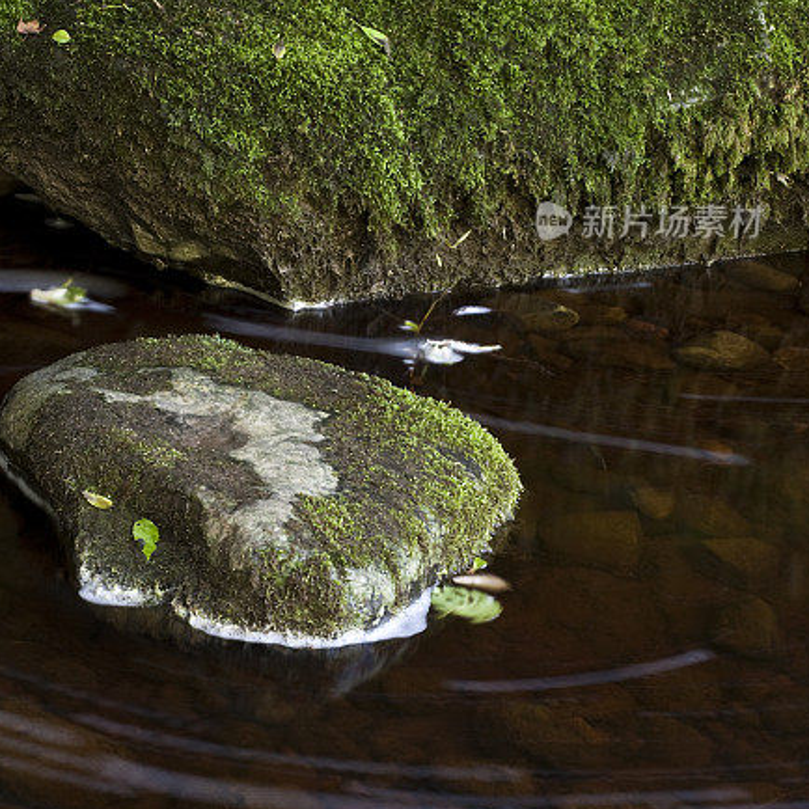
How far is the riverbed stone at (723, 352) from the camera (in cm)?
442.2
